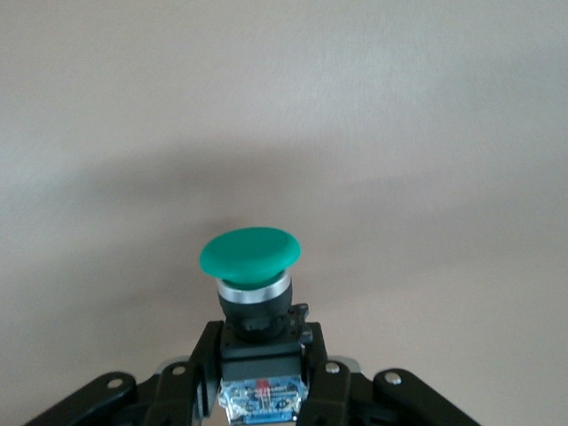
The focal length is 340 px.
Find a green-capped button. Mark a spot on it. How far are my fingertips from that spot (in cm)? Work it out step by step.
Where the fingertips would meet: at (263, 339), depth ≈ 16.4 cm
Green-capped button: at (247, 256), depth ≈ 12.6 cm
Forward = object depth - fingertip depth = 12.6 - 16.4 = -3.8 cm
Right of the fingertips ≈ -0.3 cm
Down from the fingertips ≈ -4.4 cm
Total distance = sqrt(forward^2 + right^2 + down^2) = sqrt((-3.8)^2 + (-0.3)^2 + (-4.4)^2) = 5.8 cm
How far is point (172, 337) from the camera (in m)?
0.245
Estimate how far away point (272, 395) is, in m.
0.134
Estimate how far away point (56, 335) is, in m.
0.242
